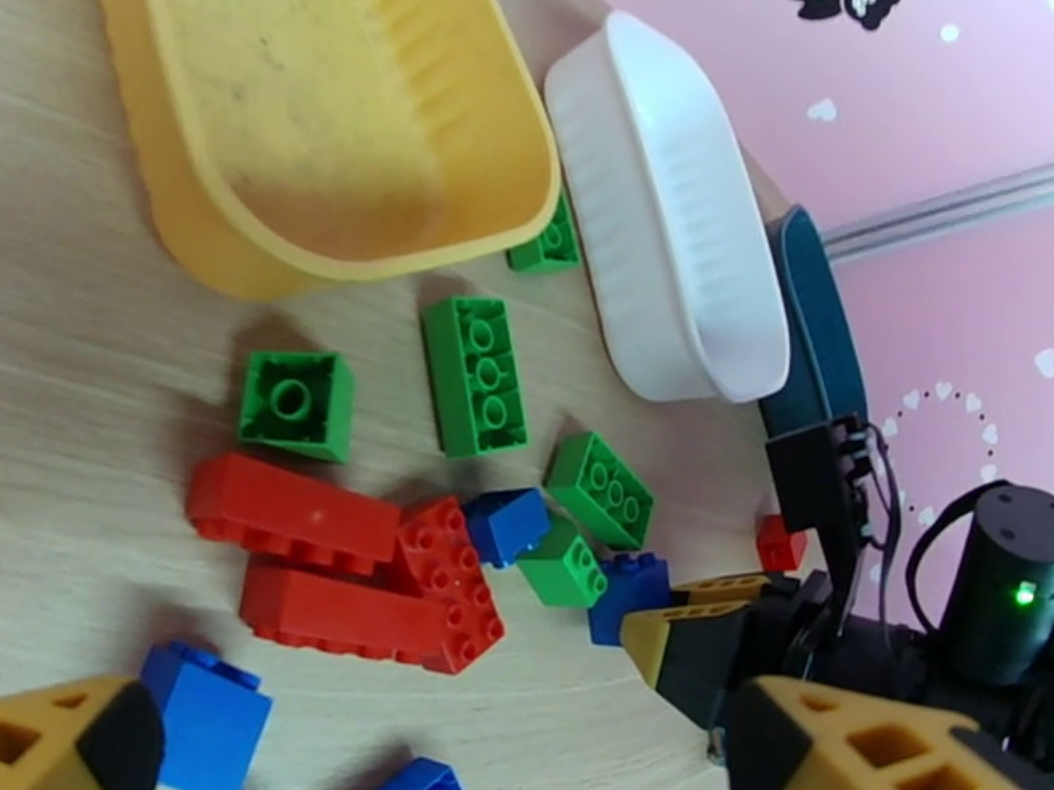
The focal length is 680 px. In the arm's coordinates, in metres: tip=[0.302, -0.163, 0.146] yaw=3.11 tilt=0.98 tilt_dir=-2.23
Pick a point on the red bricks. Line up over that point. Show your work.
Red bricks: pixel (319, 561)
Going straight down, the gripper lands at: (162, 635)
Gap right in the image ≈ 0.044 m
Gap up in the image ≈ 0.026 m
Image right, in the arm's axes = (cos(yaw), sin(yaw)) = (cos(3.11), sin(3.11)) = (-1.000, 0.032)
Image up, in the arm's axes = (-sin(yaw), cos(yaw)) = (-0.032, -1.000)
Move = gap right · image right + gap up · image up = 0.044 · (-1.000, 0.032) + 0.026 · (-0.032, -1.000) = (-0.045, -0.025) m
Goal = tip + move = (0.302, -0.163) + (-0.045, -0.025) = (0.257, -0.188) m
Length of the move = √((-0.045)² + (-0.025)²) = 0.051 m
Lined up before moving (within 0.02 m)? 0.051 ≥ 0.02, so no
